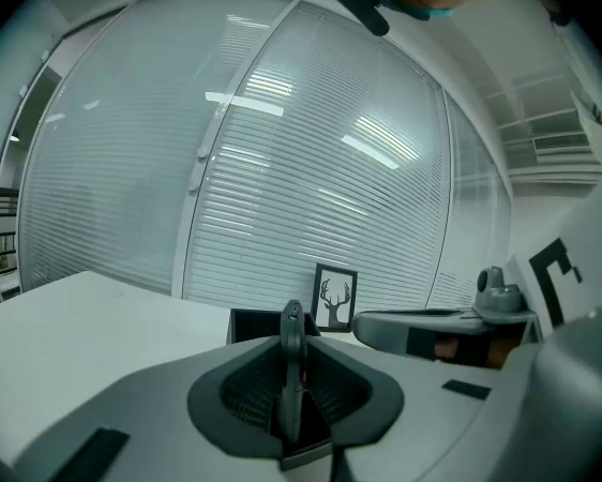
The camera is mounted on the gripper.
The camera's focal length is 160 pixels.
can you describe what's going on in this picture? a wide, fisheye-like view looks past dark gripper jaws over a white tabletop. a black open container sits near the jaws, with a framed deer picture behind it. tall glass panels with blinds fill the background, and ceiling lights reflect in them.
Out of the point at x=194, y=265 and the point seen at x=289, y=358, which is closer in? the point seen at x=289, y=358
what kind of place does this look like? it looks like an indoor room, maybe an office, with a white table and glass panels behind it.
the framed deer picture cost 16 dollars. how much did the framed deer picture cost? 16 dollars
